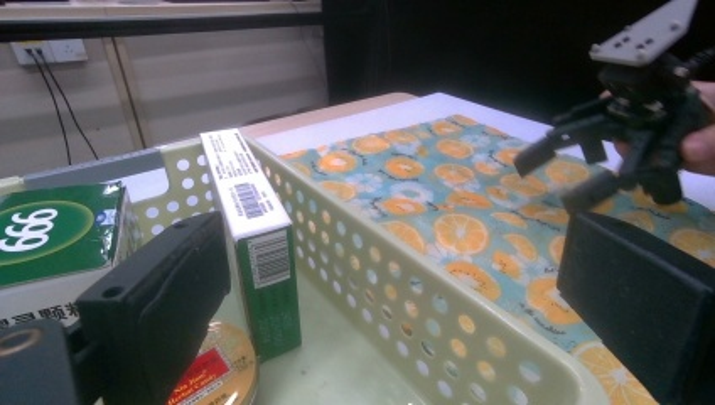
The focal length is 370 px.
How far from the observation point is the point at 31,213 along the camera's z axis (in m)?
0.196

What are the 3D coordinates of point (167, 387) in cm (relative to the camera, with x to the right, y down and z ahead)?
(-3.5, 3.4, 6.6)

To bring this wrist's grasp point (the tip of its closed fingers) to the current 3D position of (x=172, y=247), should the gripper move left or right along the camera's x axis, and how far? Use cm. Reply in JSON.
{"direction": "left", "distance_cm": 4.7}

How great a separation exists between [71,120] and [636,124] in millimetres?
1568

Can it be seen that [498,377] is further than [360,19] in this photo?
No

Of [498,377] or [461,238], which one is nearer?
[498,377]

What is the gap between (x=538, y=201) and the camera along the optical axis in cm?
38.7

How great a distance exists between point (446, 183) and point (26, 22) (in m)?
1.013

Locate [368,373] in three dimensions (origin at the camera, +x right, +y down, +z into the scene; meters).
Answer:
(0.006, 0.099, 0.212)

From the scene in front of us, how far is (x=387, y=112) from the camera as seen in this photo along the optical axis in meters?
0.604

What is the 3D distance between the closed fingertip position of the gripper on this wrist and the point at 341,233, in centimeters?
10.8

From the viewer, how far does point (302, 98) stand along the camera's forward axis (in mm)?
1854

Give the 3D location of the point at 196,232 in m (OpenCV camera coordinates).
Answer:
(-0.036, 0.007, 0.082)

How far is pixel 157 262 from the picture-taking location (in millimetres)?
69

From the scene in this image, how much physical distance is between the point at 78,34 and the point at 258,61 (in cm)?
80.5

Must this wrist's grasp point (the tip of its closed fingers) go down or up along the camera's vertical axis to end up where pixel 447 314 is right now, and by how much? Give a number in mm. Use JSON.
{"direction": "down", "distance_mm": 44}

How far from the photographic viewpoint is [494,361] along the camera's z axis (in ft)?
0.502

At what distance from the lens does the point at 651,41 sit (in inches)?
10.51

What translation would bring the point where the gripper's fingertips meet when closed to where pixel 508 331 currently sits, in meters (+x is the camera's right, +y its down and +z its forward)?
(0.050, 0.043, 0.030)

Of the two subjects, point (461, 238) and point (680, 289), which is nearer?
point (680, 289)

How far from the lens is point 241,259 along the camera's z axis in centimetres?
17.2

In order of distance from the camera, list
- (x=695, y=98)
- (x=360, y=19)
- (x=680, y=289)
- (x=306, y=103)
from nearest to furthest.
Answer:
(x=680, y=289), (x=695, y=98), (x=360, y=19), (x=306, y=103)

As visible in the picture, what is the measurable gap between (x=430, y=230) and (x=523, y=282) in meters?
0.089

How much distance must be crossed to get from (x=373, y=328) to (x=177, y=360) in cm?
16.2

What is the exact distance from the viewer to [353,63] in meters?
1.612

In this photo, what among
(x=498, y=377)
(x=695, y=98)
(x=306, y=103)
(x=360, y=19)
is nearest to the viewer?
(x=498, y=377)

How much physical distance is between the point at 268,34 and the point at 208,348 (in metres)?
1.657
